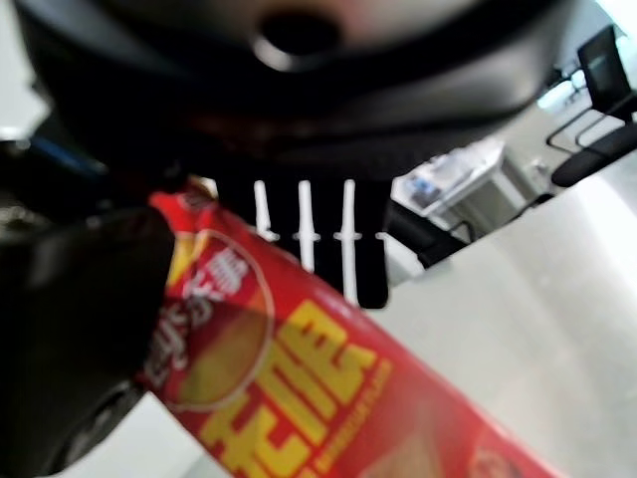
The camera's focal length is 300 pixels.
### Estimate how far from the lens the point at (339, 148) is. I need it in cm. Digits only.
6.1

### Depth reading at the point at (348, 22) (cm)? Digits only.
4.1

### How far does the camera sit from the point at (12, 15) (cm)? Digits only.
4.3

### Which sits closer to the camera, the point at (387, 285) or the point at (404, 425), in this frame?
point at (404, 425)

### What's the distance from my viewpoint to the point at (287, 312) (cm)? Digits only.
8.7

